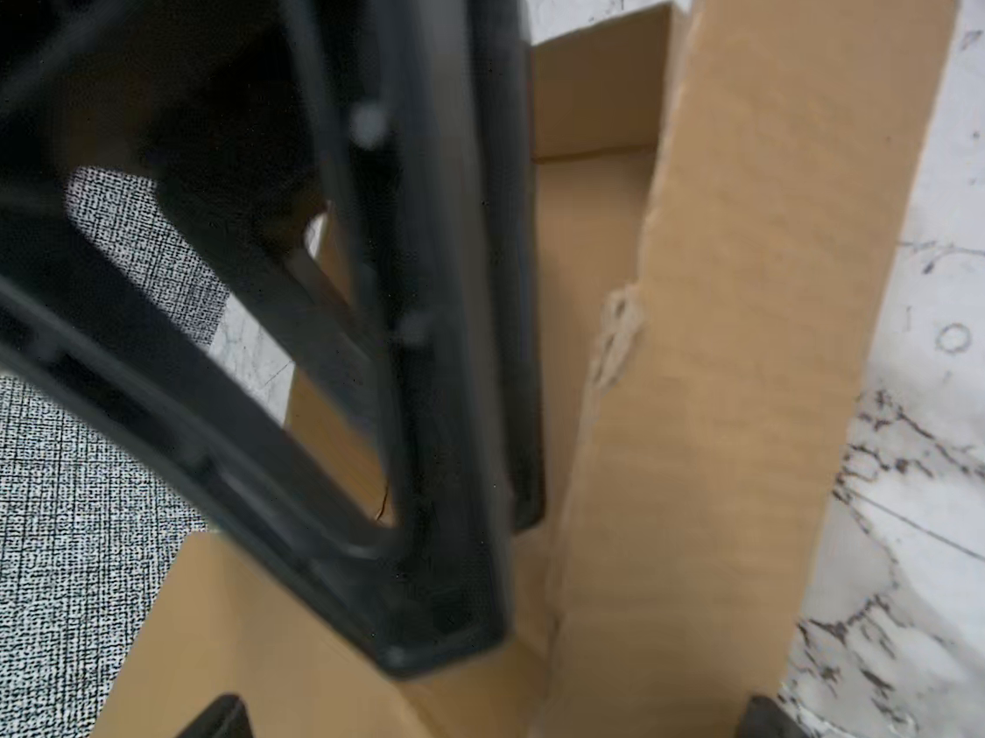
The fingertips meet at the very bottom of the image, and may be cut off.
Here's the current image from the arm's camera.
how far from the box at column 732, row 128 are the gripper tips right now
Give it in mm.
approx. 90 millimetres
